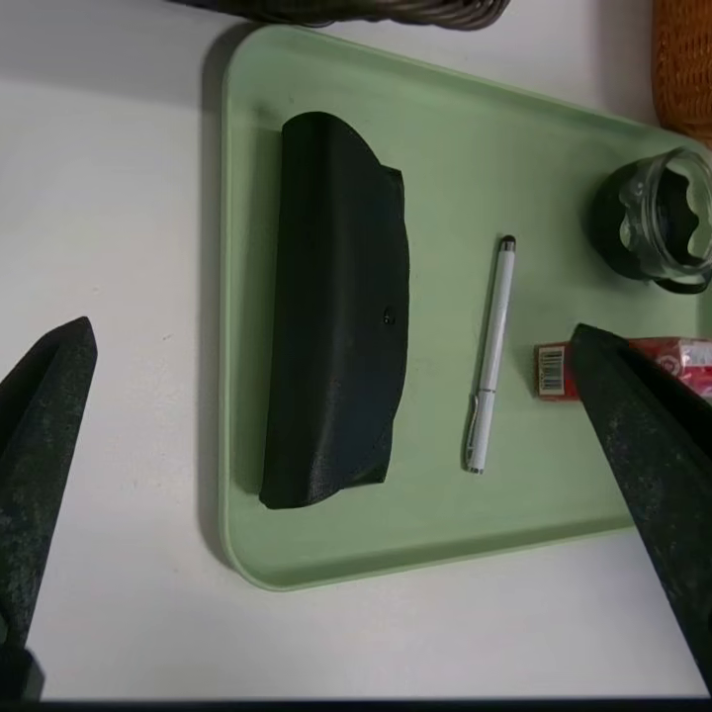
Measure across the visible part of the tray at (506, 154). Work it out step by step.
True size ≈ 27.2 cm
Edge pixels: (466, 557), (471, 77)
Size in the image = √((471 - 466)² + (557 - 77)²) = 480 px
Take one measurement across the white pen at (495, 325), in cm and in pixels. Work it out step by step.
True size ≈ 13.8 cm
Edge pixels: (473, 472), (509, 235)
Size in the image = √((509 - 473)² + (472 - 235)²) = 240 px
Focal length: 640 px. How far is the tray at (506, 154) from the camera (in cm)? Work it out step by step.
Distance from the camera = focal length · true size / size in the image = 640 · 27.2 / 480 = 36.3 cm
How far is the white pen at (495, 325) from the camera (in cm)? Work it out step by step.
Distance from the camera = focal length · true size / size in the image = 640 · 13.8 / 240 = 36.8 cm
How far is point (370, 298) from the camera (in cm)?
29.0
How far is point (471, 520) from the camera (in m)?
0.36
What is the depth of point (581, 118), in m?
0.40
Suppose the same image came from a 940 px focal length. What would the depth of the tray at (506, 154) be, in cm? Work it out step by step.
Distance from the camera = focal length · true size / size in the image = 940 · 27.2 / 480 = 53.3 cm
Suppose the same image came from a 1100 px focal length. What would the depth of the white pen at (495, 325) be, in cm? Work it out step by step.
Distance from the camera = focal length · true size / size in the image = 1100 · 13.8 / 240 = 63.2 cm
